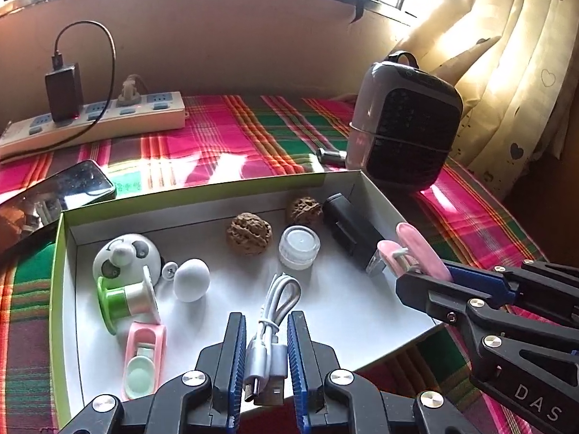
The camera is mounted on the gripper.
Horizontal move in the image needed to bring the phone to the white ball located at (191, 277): right.
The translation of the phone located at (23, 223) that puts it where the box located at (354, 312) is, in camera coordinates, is 26 centimeters to the right, 6 centimeters down and 1 centimeter forward.
